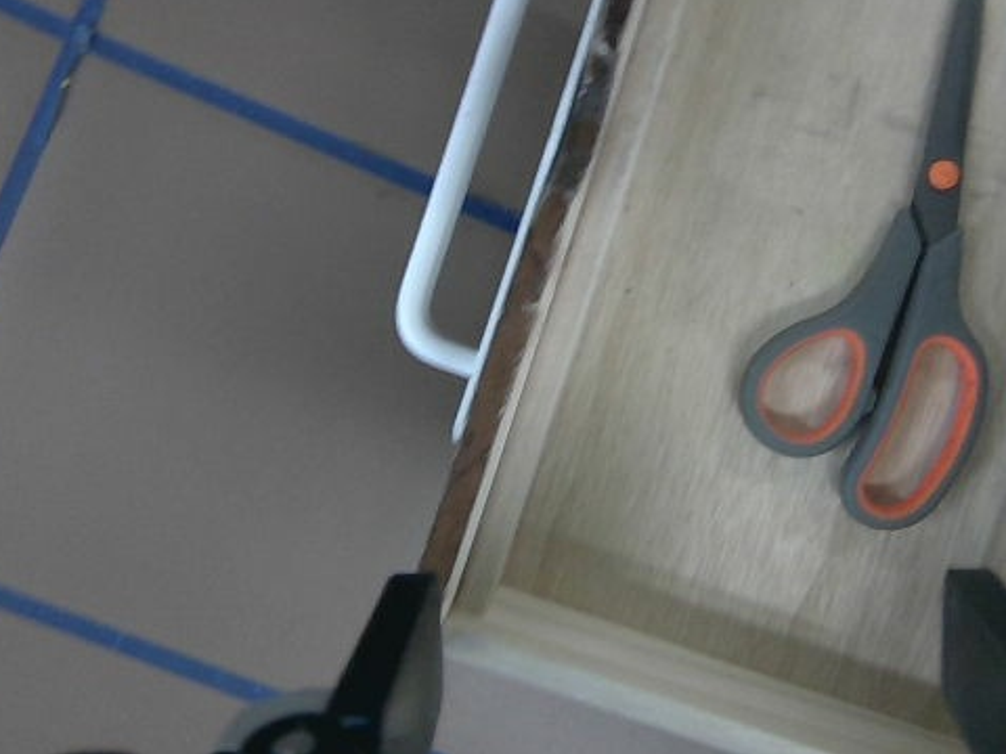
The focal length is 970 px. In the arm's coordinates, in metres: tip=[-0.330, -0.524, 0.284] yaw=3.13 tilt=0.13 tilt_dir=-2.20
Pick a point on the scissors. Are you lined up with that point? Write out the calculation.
Scissors: at (887, 365)
Spot straight below the gripper: (610, 423)
Gap right in the picture ≈ 0.094 m
Gap up in the picture ≈ 0.020 m
Picture right, in the arm's axes = (cos(yaw), sin(yaw)) = (cos(3.13), sin(3.13)) = (-1.000, 0.012)
Picture up, in the arm's axes = (-sin(yaw), cos(yaw)) = (-0.012, -1.000)
Move = gap right × picture right + gap up × picture up = 0.094 × (-1.000, 0.012) + 0.020 × (-0.012, -1.000) = (-0.094, -0.019) m
Goal = tip + move = (-0.330, -0.524) + (-0.094, -0.019) = (-0.424, -0.543) m
Distance to move = √((-0.094)² + (-0.019)²) = 0.096 m
Lined up (within 0.02 m)? 0.096 ≥ 0.02, so no
